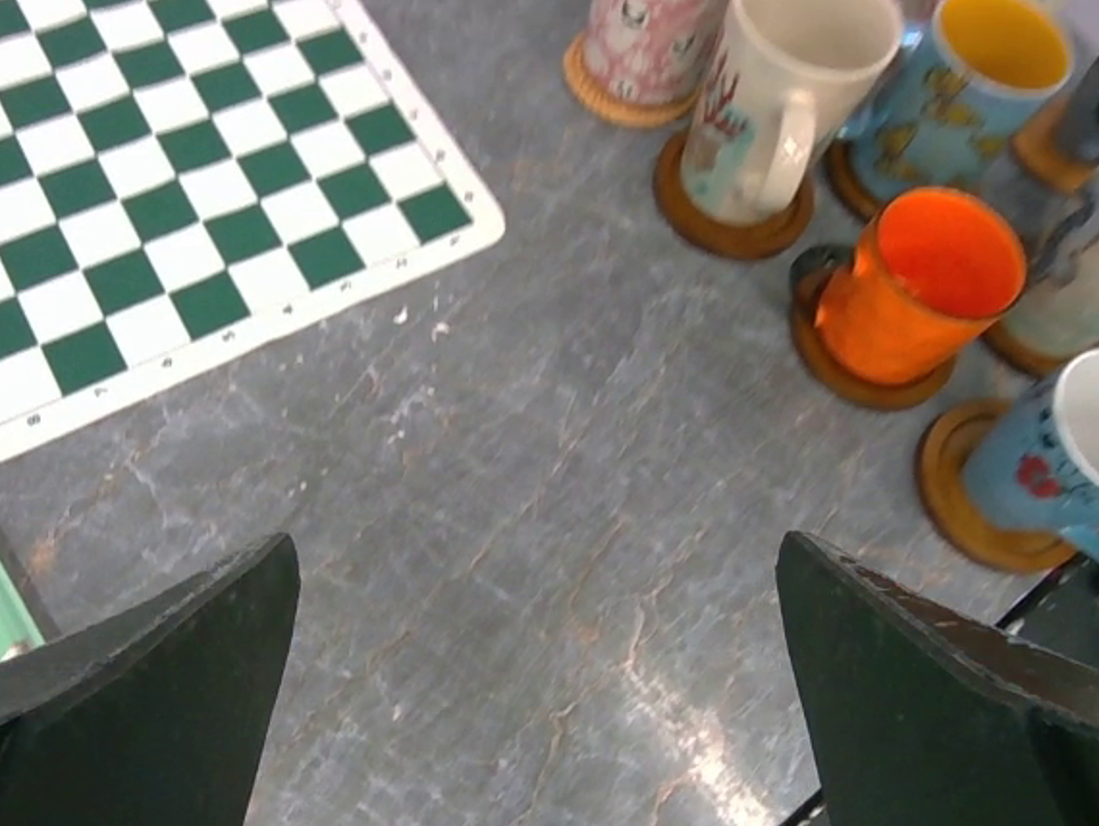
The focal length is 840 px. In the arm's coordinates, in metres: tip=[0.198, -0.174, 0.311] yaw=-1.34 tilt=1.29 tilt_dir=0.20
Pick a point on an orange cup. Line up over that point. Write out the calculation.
Orange cup: at (899, 327)
Spot straight below the gripper: (477, 715)
Gap right in the picture ≈ 0.222 m
Gap up in the picture ≈ 0.197 m
Picture right, in the arm's axes = (cos(yaw), sin(yaw)) = (cos(-1.34), sin(-1.34)) = (0.229, -0.973)
Picture up, in the arm's axes = (-sin(yaw), cos(yaw)) = (0.973, 0.229)
Move = gap right × picture right + gap up × picture up = 0.222 × (0.229, -0.973) + 0.197 × (0.973, 0.229) = (0.243, -0.171) m
New position = tip + move = (0.198, -0.174) + (0.243, -0.171) = (0.441, -0.345) m
Distance to move = √(0.243² + (-0.171)²) = 0.297 m
Lined up before the move (within 0.02 m)? 0.297 ≥ 0.02, so no
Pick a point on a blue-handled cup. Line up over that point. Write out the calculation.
Blue-handled cup: at (1088, 410)
Spot straight below the gripper: (477, 715)
Gap right in the picture ≈ 0.319 m
Gap up in the picture ≈ 0.150 m
Picture right, in the arm's axes = (cos(yaw), sin(yaw)) = (cos(-1.34), sin(-1.34)) = (0.229, -0.973)
Picture up, in the arm's axes = (-sin(yaw), cos(yaw)) = (0.973, 0.229)
Move = gap right × picture right + gap up × picture up = 0.319 × (0.229, -0.973) + 0.150 × (0.973, 0.229) = (0.219, -0.276) m
New position = tip + move = (0.198, -0.174) + (0.219, -0.276) = (0.417, -0.450) m
Distance to move = √(0.219² + (-0.276)²) = 0.352 m
Lined up before the move (within 0.02 m)? 0.352 ≥ 0.02, so no
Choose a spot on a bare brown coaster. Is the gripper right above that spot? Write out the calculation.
Bare brown coaster: at (1013, 550)
Spot straight below the gripper: (477, 715)
Gap right in the picture ≈ 0.307 m
Gap up in the picture ≈ 0.091 m
Picture right, in the arm's axes = (cos(yaw), sin(yaw)) = (cos(-1.34), sin(-1.34)) = (0.229, -0.973)
Picture up, in the arm's axes = (-sin(yaw), cos(yaw)) = (0.973, 0.229)
Move = gap right × picture right + gap up × picture up = 0.307 × (0.229, -0.973) + 0.091 × (0.973, 0.229) = (0.159, -0.278) m
New position = tip + move = (0.198, -0.174) + (0.159, -0.278) = (0.357, -0.452) m
Distance to move = √(0.159² + (-0.278)²) = 0.320 m
Lined up (within 0.02 m)? 0.320 ≥ 0.02, so no
